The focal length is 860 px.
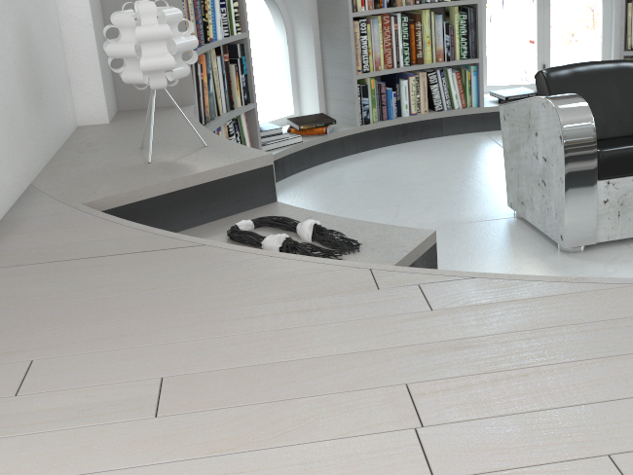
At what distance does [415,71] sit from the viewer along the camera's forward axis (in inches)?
229

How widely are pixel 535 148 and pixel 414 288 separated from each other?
2.26 metres

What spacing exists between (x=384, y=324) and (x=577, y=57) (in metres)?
31.4

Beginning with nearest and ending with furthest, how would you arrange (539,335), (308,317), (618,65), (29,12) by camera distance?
(539,335)
(308,317)
(29,12)
(618,65)

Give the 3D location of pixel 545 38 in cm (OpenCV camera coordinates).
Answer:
(166, -144, 613)

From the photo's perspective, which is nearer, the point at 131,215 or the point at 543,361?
the point at 543,361

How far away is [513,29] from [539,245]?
28.1 metres

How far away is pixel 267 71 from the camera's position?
2673 centimetres

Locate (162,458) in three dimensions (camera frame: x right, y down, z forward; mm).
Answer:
(-221, 319, 1269)

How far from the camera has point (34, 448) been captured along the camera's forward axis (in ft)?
4.37

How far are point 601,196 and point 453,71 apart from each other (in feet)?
8.08

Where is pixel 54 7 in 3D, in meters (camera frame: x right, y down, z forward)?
(-1.03, -0.91, 3.44)

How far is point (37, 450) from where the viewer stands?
132cm

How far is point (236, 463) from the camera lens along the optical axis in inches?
48.8

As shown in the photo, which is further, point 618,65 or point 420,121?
point 420,121

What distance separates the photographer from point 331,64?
5.65m

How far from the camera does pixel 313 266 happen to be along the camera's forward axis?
1.93 m

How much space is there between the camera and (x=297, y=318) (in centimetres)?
168

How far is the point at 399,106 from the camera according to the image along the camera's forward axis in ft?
18.9

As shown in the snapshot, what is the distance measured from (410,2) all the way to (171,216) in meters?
3.35

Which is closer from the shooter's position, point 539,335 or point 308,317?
point 539,335

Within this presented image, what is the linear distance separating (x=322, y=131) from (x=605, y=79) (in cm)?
193

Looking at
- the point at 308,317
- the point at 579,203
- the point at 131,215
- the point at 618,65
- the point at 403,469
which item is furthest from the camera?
the point at 618,65
